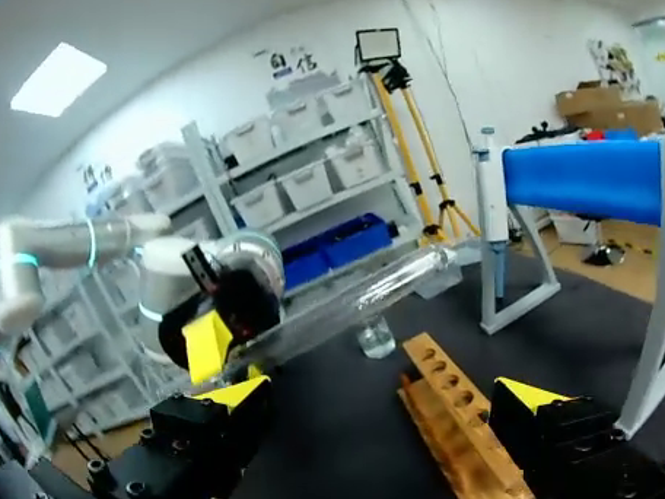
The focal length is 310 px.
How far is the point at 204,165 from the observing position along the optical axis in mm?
1778

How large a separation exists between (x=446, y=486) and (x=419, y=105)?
8.622 ft

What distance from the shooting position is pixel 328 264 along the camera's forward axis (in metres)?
1.946

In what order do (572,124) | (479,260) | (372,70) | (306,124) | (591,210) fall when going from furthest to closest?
(572,124) > (306,124) > (372,70) > (479,260) > (591,210)

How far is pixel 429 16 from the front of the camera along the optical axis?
2.169m

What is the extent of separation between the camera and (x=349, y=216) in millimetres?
2463

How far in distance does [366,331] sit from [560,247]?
2.236 meters

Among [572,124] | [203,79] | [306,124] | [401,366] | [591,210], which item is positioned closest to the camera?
[591,210]

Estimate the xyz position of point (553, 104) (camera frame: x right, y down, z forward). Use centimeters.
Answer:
(224.9, -163.6, 239.0)

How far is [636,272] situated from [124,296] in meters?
3.556

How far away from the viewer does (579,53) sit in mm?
2272

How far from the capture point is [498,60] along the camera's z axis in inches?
89.91

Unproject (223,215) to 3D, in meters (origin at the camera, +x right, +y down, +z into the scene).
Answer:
(-0.685, -0.220, 1.845)

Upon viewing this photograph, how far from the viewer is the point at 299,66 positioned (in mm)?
2200

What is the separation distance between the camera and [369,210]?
96.83 inches

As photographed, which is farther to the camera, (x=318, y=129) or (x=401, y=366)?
(x=318, y=129)

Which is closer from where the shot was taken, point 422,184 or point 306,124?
point 306,124

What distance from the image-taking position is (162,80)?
210.6 cm

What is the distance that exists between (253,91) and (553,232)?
2818 millimetres

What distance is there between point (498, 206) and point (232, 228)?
174.3 centimetres

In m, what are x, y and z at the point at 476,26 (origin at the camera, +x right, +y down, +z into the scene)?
(1.275, -2.252, 2.208)

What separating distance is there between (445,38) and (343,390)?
9.764 feet

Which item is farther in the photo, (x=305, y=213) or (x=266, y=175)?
(x=266, y=175)
